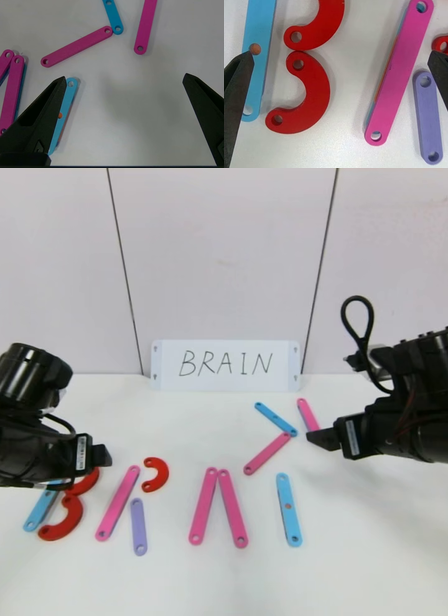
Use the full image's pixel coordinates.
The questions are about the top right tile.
Distance of the light-blue strip at x=258, y=45 from the lens?
178 mm
Can I get the width of the short purple strip at x=427, y=116?
20 mm
What's the depth of the short purple strip at x=427, y=116 in this frame?
197 mm
